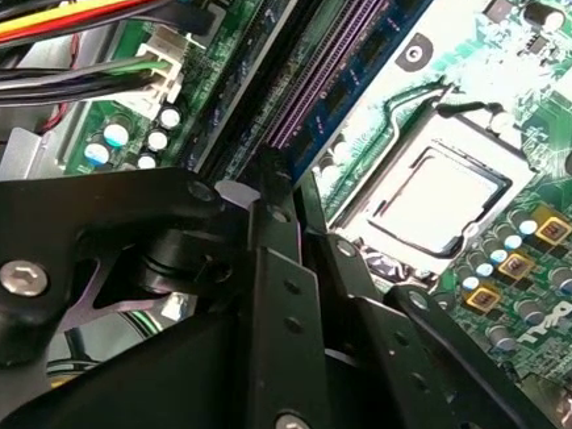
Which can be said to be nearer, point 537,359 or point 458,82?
point 458,82

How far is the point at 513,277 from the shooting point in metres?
0.203

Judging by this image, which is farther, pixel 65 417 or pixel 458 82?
pixel 458 82

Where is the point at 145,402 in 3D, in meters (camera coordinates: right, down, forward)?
(-0.019, 0.025, 0.068)

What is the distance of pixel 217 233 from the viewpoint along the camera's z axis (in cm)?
11.3

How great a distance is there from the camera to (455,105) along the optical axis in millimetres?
172

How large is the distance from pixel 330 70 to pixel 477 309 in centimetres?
12.1

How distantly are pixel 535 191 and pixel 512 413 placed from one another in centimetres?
11.2

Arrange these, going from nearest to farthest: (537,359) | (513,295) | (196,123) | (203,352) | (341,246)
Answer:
(203,352) → (341,246) → (196,123) → (513,295) → (537,359)

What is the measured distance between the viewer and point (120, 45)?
6.08 inches

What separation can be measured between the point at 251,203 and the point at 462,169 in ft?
0.278

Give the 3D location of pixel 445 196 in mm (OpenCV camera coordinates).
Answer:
(54, -6, 185)

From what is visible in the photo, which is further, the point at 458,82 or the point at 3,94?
the point at 458,82

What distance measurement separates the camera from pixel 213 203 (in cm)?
11.4

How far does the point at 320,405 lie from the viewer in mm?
73

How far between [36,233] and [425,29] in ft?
0.419

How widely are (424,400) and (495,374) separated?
0.033 meters

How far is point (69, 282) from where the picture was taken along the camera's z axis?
0.075m

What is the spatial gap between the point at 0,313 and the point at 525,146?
0.170 metres

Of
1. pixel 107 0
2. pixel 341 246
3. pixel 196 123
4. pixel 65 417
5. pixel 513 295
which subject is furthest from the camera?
pixel 513 295

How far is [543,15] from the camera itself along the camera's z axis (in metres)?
0.150

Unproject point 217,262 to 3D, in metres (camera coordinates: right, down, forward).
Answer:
(-0.015, 0.010, 0.110)

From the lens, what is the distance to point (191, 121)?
0.532ft
